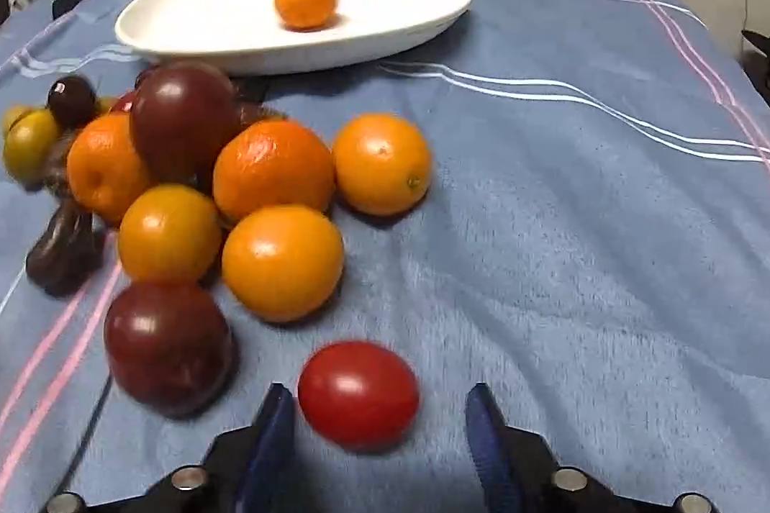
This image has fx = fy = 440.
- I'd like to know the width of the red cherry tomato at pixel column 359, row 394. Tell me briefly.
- Approximately 3.1 centimetres.
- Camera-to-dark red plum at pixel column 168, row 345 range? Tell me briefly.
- Approximately 10.1 centimetres.
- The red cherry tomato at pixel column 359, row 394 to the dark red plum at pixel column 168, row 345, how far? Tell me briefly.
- The distance is about 4.9 centimetres.
